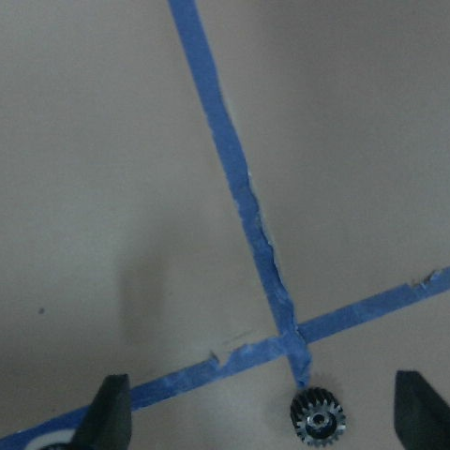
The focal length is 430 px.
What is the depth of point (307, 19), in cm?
17.3
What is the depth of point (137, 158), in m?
0.174
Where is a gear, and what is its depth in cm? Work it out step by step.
Pixel: (318, 416)
Opposite edges: (294, 425), (341, 408)
Span in the image = sqrt((341 - 294)^2 + (425 - 408)^2) = 50 px
True span ≈ 2.1 cm
Depth = focal length * true span / span in the image = 430 * 2.1 / 50 = 18.1 cm
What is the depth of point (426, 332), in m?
0.191
